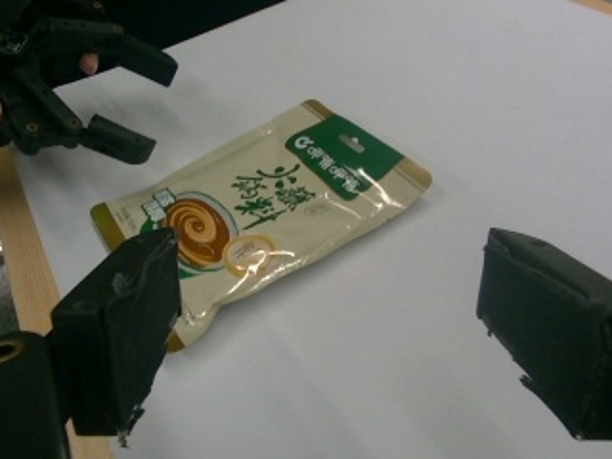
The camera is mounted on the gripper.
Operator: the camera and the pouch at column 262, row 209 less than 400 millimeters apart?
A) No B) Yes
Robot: B) Yes
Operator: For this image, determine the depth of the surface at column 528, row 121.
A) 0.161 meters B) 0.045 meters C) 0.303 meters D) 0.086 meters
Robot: C) 0.303 meters
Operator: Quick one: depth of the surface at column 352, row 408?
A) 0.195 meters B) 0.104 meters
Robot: A) 0.195 meters
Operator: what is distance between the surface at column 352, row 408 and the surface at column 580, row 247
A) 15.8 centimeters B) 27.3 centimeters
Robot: A) 15.8 centimeters
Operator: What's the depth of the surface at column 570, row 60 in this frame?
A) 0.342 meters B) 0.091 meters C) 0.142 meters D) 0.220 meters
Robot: A) 0.342 meters
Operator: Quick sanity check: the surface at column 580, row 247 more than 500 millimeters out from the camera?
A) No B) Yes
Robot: A) No
